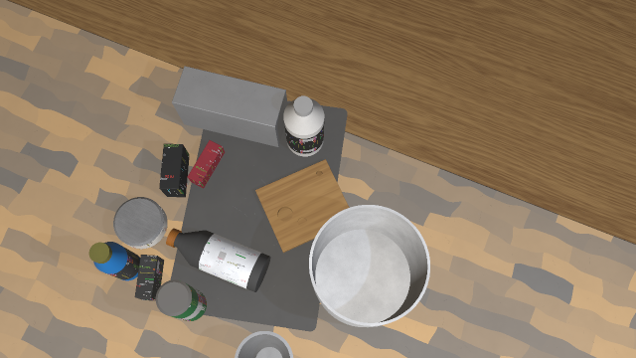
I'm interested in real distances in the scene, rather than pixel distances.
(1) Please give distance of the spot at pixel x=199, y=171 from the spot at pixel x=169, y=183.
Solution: 5.7 cm
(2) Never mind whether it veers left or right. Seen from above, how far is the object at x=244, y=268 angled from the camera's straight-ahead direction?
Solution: 68 degrees
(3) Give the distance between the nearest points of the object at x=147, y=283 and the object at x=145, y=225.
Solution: 1.8 cm
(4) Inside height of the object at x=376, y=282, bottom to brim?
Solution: 13.9 cm
